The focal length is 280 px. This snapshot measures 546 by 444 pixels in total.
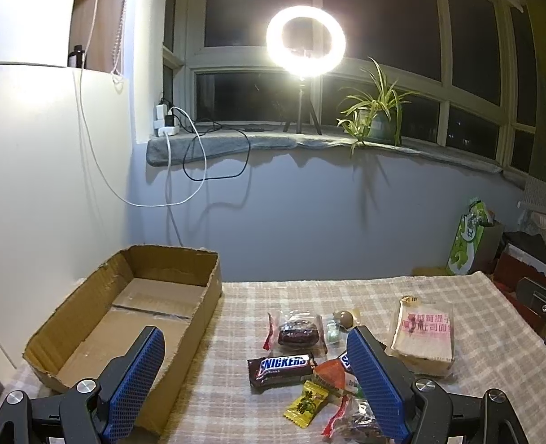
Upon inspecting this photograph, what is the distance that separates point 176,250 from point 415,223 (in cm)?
81.8

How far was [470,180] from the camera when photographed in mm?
844

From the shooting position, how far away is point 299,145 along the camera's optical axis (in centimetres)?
76.4

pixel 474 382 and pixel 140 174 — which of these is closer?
pixel 474 382

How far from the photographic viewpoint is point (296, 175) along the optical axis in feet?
2.627

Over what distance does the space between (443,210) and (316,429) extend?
3.044 feet

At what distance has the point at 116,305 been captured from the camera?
13.59 inches

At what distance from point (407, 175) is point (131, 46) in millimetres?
930

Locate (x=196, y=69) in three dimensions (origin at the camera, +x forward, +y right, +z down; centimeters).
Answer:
(129.1, -39.4, -83.5)

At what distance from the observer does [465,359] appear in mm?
275

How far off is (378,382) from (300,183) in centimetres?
75.2

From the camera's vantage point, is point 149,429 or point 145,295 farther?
point 145,295

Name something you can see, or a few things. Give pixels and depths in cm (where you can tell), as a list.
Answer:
- empty cardboard box [153, 311]: 34.2 cm
- yellow candy [307, 402]: 22.8 cm
- dark wrapped cake [297, 332]: 30.0 cm
- bagged bread loaf [425, 334]: 28.6 cm
- ring light [307, 41]

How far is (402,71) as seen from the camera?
4.559ft

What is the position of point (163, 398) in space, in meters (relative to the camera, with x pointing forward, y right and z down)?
(0.193, -0.096, 0.153)

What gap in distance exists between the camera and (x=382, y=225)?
883 millimetres

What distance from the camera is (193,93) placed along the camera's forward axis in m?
1.343
